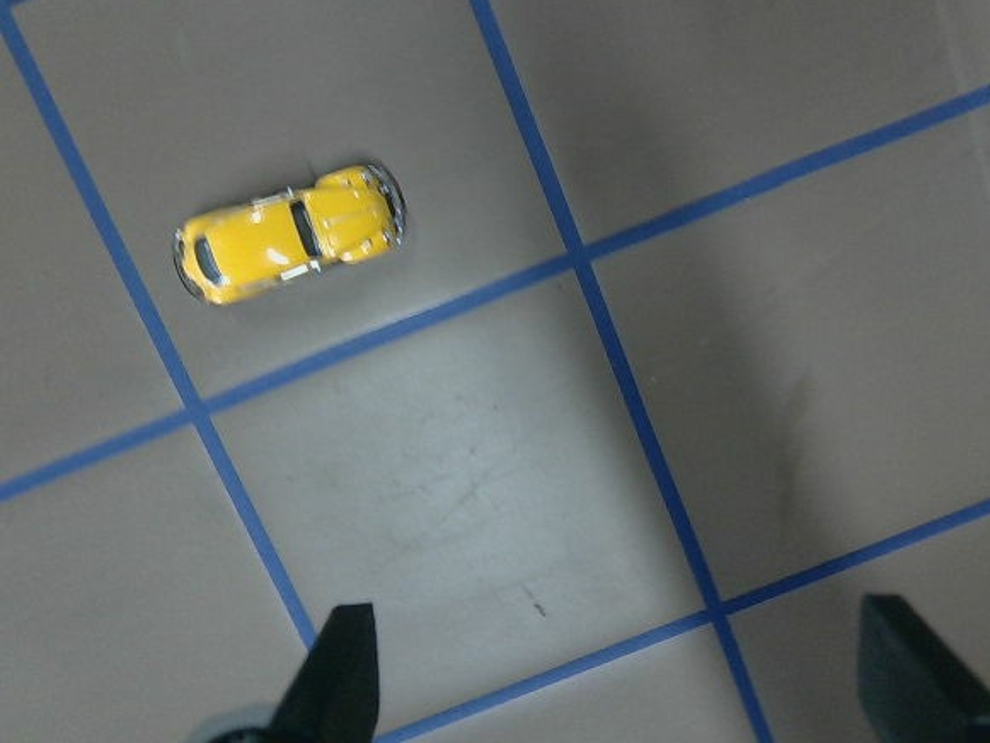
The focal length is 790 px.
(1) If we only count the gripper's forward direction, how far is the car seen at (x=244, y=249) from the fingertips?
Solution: 258 mm
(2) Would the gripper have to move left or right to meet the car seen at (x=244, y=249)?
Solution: left
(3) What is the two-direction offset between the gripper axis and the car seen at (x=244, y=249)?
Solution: 171 mm left; 76 mm up
